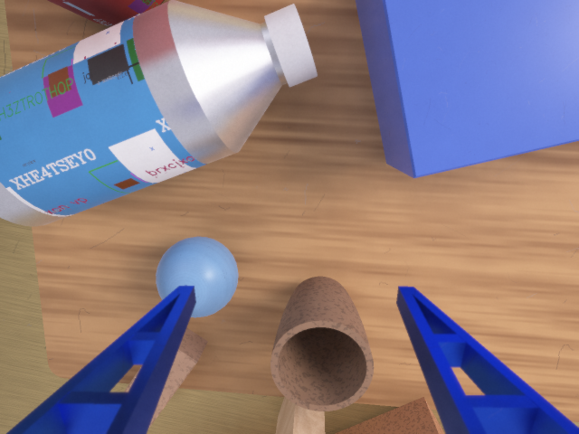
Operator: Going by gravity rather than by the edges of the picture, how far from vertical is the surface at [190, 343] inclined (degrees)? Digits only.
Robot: 0
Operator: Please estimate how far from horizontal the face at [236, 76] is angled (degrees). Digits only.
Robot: 38
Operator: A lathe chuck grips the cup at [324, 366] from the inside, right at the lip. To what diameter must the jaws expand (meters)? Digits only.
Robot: 0.039
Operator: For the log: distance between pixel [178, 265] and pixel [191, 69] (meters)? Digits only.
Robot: 0.092
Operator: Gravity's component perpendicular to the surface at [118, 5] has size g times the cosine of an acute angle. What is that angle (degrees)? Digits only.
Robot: 90
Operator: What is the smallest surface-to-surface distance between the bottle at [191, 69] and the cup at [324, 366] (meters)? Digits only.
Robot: 0.077
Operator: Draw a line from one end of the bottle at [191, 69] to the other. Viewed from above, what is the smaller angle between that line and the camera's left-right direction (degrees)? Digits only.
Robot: 20
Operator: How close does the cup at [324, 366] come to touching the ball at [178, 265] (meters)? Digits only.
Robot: 0.028
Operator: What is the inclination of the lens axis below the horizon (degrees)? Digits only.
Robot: 76
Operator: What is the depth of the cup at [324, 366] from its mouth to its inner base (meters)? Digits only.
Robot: 0.059
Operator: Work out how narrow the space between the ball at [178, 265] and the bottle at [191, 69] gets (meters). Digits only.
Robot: 0.033
